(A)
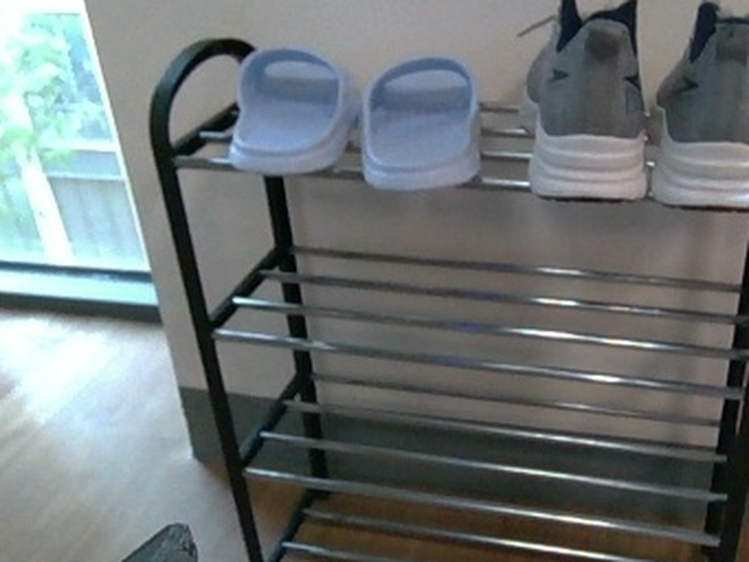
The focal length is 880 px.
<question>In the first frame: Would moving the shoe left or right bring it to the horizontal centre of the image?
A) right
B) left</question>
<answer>B</answer>
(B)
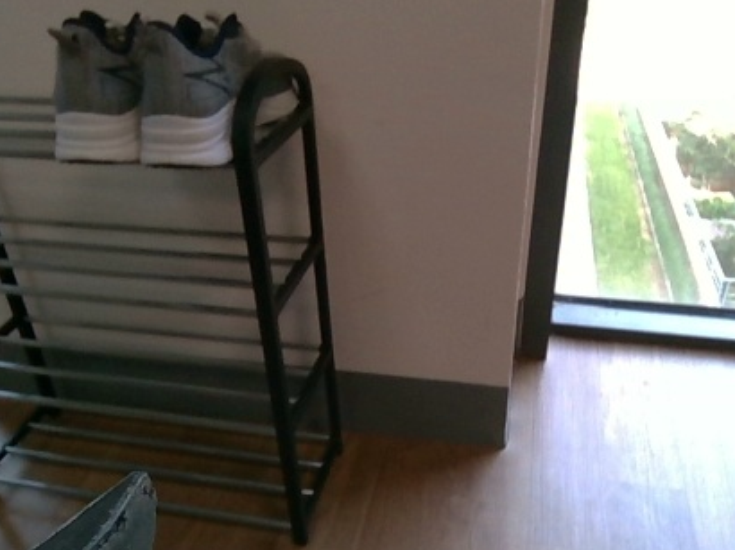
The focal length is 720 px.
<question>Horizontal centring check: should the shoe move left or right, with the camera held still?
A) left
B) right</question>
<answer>B</answer>
